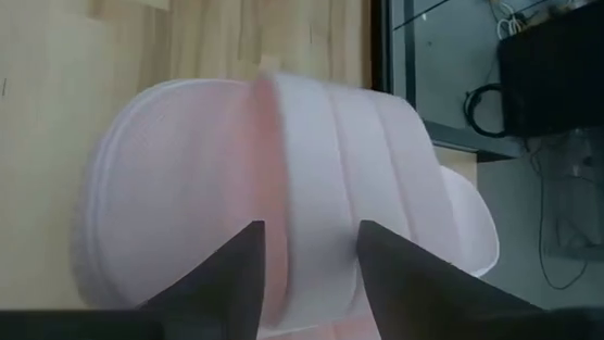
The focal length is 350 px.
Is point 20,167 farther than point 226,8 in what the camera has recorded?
No

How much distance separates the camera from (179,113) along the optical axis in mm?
132

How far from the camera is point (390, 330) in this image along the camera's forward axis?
0.279 feet

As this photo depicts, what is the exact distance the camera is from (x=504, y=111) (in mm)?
2084

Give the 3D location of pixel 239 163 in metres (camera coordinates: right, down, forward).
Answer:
(-0.023, -0.002, 0.130)

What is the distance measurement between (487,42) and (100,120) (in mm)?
2308

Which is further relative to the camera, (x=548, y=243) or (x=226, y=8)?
(x=548, y=243)

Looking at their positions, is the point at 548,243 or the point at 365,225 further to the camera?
the point at 548,243

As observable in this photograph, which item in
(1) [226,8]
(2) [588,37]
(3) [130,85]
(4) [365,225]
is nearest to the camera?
(4) [365,225]

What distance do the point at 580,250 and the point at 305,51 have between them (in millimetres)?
2415

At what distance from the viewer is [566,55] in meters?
1.825

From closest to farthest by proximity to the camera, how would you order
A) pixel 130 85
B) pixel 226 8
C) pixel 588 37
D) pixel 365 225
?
pixel 365 225
pixel 130 85
pixel 226 8
pixel 588 37

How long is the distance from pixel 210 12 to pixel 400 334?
348 mm

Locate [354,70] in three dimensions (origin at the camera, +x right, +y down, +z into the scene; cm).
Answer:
(6.5, -12.5, 44.2)

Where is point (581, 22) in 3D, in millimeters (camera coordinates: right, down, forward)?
(1373, -726, 1781)

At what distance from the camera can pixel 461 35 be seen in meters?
1.966

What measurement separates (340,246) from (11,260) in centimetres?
26.1

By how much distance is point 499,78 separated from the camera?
2115mm

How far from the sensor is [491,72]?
2.085m

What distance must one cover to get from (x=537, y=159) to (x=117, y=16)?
248.2 centimetres

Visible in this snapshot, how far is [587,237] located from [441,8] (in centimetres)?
163.8

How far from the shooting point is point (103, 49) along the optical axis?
0.949 ft

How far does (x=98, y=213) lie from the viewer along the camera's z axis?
0.109 meters
